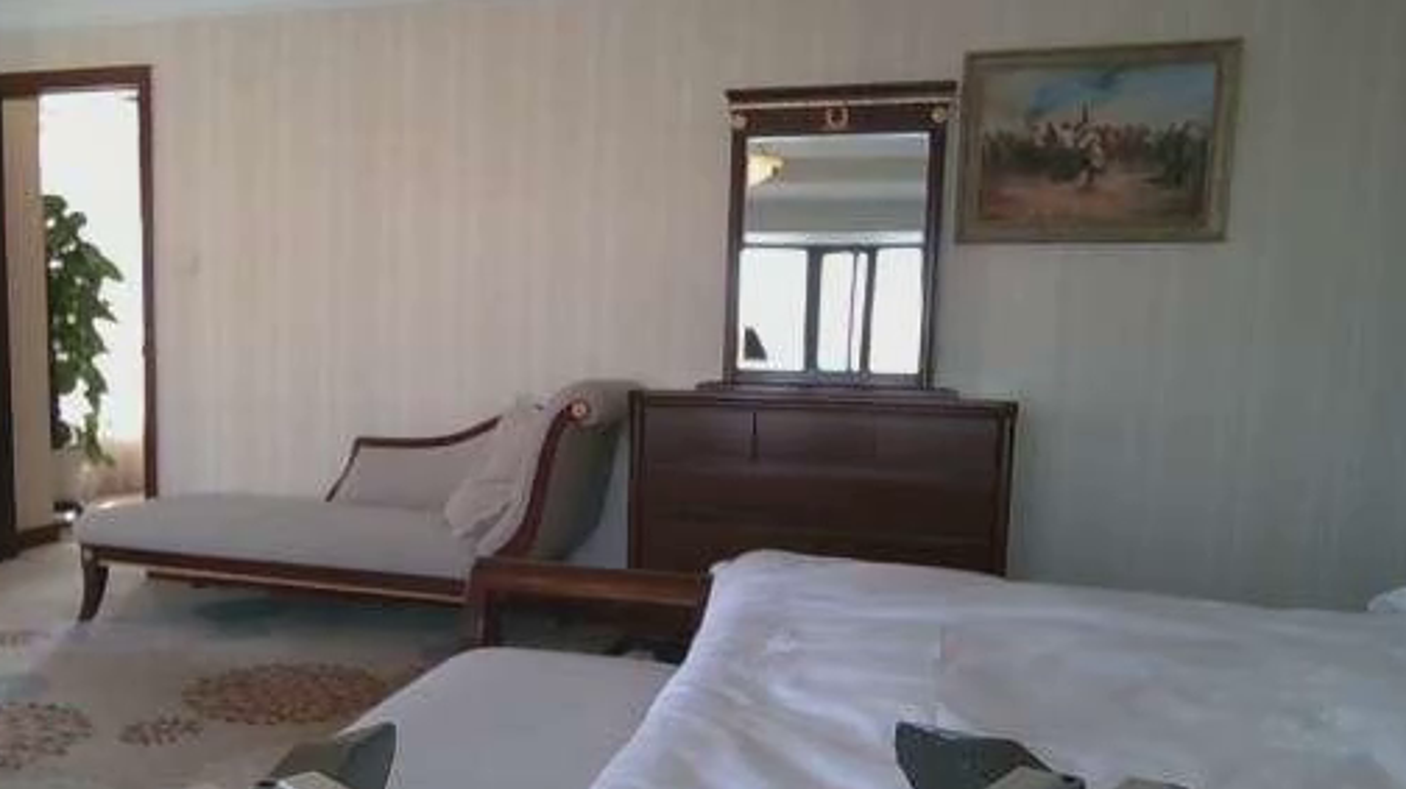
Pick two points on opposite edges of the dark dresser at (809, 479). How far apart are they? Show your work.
Actual span ~ 112.6 cm
Edges: (632, 478), (1009, 482)
Span in pixels = sqrt((1009 - 632)**2 + (482 - 478)**2) = 377 px
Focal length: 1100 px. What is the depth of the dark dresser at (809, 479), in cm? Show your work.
Distance from the camera = focal length * actual span / span in pixels = 1100 * 112.6 / 377 = 328.5 cm
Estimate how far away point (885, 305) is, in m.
3.669
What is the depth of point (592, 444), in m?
3.526
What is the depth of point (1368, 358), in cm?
332.3
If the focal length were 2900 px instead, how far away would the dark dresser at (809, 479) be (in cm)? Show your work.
Distance from the camera = focal length * actual span / span in pixels = 2900 * 112.6 / 377 = 866.2 cm
